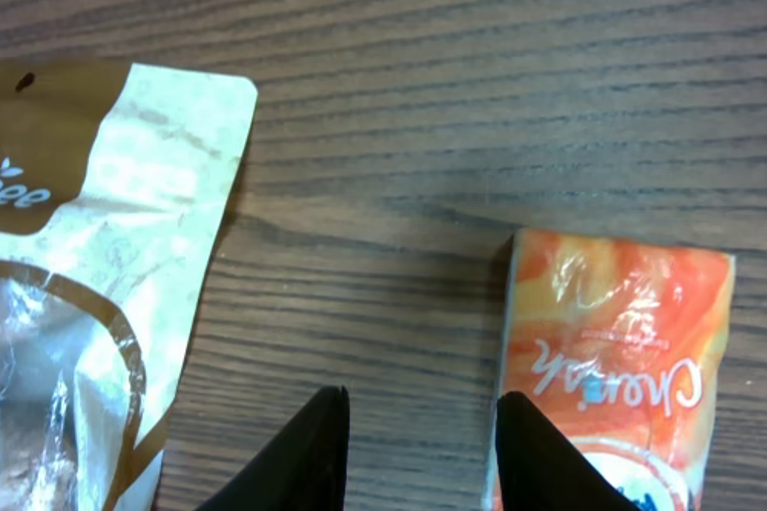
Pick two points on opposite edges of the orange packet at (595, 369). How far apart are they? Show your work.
True size ≈ 5.2 cm
Edge pixels: (502, 359), (716, 384)
Size in pixels = √((716 − 502)² + (384 − 359)²) = 215 px
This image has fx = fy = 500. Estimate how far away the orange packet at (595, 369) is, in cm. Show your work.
Depth = focal length × true size / size in pixels = 500 × 5.2 / 215 = 12.1 cm
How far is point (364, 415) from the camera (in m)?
0.15
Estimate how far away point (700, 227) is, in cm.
14.2
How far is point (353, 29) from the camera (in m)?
0.16
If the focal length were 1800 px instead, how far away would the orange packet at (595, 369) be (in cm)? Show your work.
Depth = focal length × true size / size in pixels = 1800 × 5.2 / 215 = 43.5 cm
